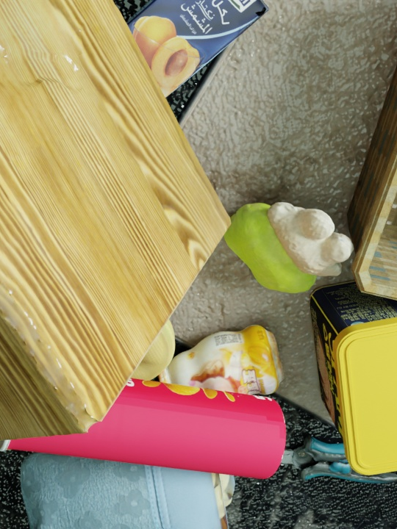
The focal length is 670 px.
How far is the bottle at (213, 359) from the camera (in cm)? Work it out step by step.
Opposite edges: (171, 360), (282, 375)
Actual span ~ 10.1 cm
Span in pixels = sqrt((282 - 171)**2 + (375 - 360)**2) = 112 px
Depth = focal length * actual span / span in pixels = 670 * 10.1 / 112 = 60.4 cm
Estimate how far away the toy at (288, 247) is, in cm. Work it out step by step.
Opposite edges: (228, 246), (353, 246)
Actual span ~ 10.2 cm
Span in pixels = 353 - 228 = 125 px
Depth = focal length * actual span / span in pixels = 670 * 10.2 / 125 = 54.7 cm
